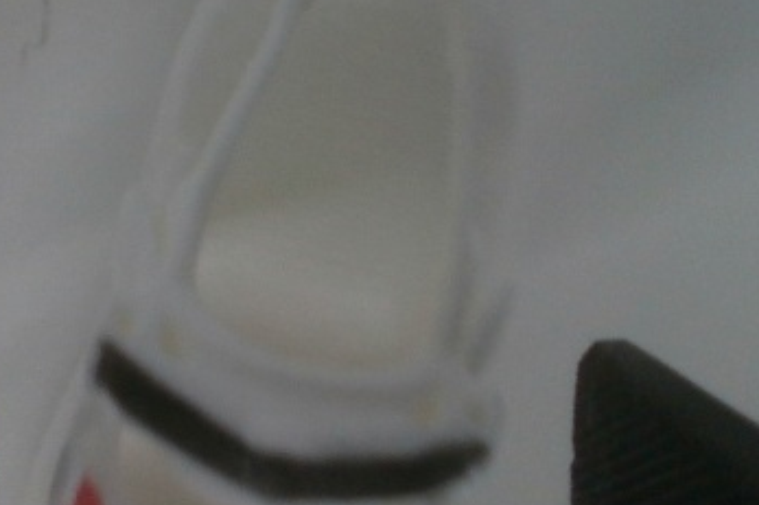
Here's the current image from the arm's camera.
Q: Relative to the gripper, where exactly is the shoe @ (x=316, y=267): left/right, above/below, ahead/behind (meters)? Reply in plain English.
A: The TCP reaches the shoe @ (x=316, y=267) after a tool-frame translation of 0.005 metres right, 0.006 metres up and 0.030 metres forward.
